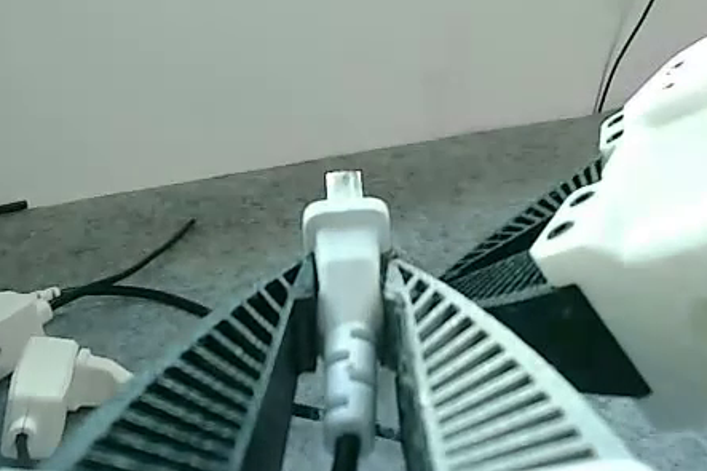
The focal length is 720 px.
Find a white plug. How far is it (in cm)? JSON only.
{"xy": [58, 377], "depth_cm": 28.1}
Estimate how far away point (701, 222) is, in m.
0.109
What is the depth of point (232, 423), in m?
0.090
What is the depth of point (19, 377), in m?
0.273
